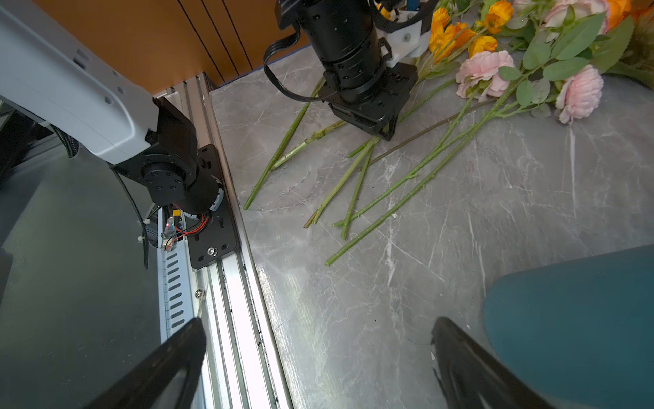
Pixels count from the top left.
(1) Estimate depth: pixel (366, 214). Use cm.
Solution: 31.6 cm
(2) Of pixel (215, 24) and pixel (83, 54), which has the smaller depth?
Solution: pixel (83, 54)
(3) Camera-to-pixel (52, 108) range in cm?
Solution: 17.9 cm
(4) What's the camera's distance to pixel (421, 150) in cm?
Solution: 34.4 cm
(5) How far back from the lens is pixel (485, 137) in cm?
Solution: 33.6 cm
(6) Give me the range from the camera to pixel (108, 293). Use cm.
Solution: 32.8 cm
